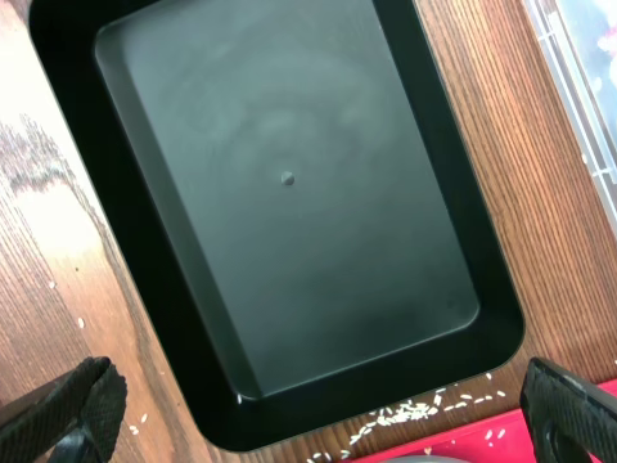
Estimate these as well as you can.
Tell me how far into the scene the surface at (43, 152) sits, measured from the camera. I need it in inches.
10.6 inches

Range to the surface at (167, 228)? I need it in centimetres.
26.5 centimetres

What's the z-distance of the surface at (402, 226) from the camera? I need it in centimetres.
25.4 centimetres

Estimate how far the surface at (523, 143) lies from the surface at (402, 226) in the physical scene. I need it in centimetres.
8.7 centimetres

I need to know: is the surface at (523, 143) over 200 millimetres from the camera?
yes

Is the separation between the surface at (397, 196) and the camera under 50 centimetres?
yes

